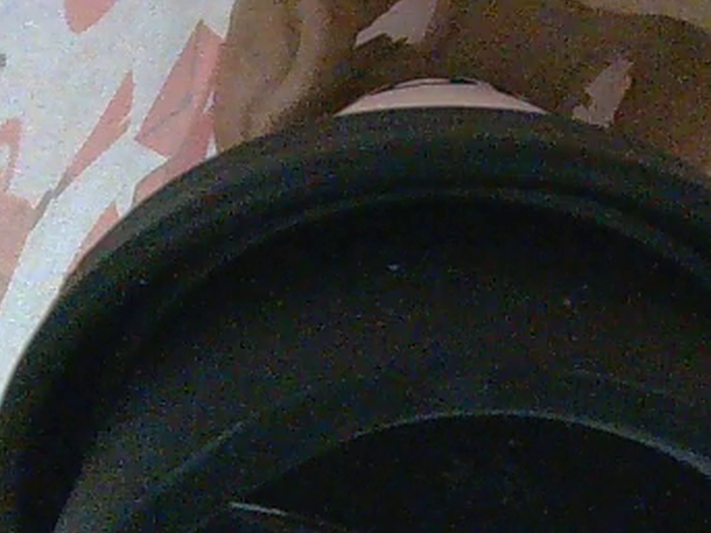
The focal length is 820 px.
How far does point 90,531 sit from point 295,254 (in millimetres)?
27

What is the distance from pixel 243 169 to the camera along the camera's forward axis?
2.82 inches

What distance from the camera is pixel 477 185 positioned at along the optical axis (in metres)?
0.069

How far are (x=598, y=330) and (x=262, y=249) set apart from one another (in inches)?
1.19

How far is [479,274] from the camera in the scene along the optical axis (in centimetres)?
6.5

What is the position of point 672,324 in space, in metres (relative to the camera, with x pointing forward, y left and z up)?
(0.065, -0.026, -0.005)

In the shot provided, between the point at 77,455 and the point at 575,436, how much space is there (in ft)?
0.157

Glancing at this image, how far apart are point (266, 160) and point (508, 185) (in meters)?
0.021

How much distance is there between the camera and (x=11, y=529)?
8.5 cm

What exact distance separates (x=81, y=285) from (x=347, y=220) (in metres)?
0.024

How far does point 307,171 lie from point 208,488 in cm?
2.7

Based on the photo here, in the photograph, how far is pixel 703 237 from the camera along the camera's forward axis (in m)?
0.068

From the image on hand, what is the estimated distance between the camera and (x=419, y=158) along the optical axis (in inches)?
2.66

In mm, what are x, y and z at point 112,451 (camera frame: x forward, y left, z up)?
(69, 20, -15)

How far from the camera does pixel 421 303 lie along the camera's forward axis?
63 mm

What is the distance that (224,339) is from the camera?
0.224 feet

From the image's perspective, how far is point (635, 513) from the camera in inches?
2.83

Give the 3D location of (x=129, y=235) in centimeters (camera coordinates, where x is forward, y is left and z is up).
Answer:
(7.4, 2.0, 0.3)
